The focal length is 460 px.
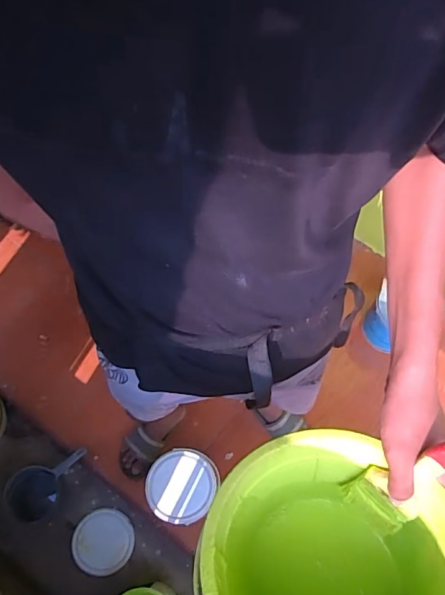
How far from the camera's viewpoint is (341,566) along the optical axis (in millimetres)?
548

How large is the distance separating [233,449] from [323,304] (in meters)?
1.050

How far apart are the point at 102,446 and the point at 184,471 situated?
376 millimetres

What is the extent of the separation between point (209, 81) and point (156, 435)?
1.277 m

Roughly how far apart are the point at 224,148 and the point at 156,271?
0.481 feet

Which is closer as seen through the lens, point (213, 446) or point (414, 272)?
point (414, 272)

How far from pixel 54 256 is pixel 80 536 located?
975 millimetres

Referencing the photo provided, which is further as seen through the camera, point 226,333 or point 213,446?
point 213,446

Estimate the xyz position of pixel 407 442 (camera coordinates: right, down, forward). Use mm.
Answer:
(158, 124, 376)

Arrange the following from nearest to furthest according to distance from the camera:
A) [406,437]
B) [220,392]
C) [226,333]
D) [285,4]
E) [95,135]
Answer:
[285,4], [95,135], [406,437], [226,333], [220,392]

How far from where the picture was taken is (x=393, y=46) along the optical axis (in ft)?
0.707

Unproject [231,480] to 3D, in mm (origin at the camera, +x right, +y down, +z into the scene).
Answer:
(9, 174, 418)

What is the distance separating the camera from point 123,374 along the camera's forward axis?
623 millimetres

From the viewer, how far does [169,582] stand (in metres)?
1.297

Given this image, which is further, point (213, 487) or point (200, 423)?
point (200, 423)

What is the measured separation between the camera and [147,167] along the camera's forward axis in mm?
280

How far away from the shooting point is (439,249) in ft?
1.322

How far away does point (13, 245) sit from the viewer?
176.9 centimetres

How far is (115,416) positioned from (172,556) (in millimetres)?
469

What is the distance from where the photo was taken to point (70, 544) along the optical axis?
1318 mm

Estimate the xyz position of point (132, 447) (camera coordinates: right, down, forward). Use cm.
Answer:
(-27.4, 46.1, 137.8)

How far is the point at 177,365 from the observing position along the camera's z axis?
514mm

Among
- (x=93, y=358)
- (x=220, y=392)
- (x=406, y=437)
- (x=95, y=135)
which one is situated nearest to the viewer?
(x=95, y=135)
